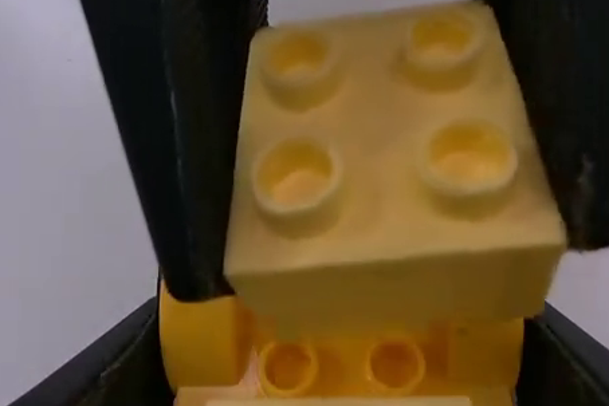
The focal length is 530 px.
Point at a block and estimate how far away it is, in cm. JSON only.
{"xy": [392, 207], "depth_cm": 5.5}
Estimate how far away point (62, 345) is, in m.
0.11
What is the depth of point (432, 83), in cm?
6.3
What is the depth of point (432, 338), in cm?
7.1
